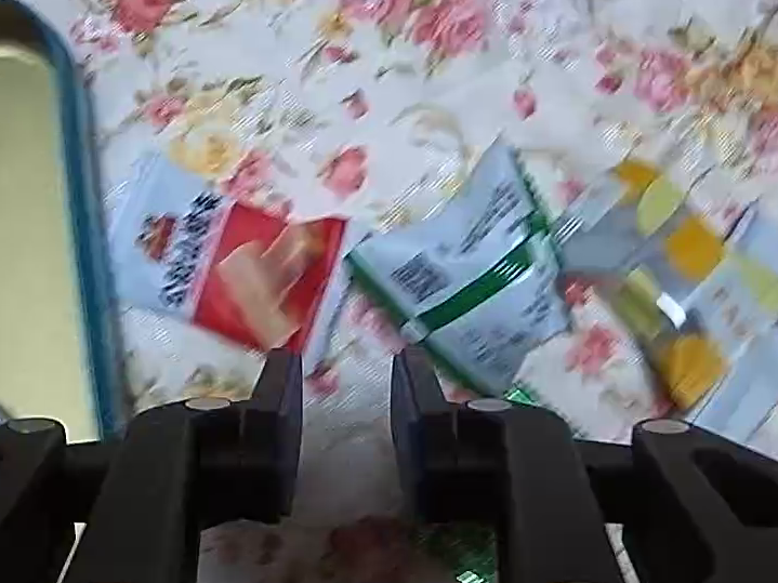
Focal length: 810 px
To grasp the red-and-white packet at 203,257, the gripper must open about 3.7 cm.
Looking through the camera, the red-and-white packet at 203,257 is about 22.9 cm away.
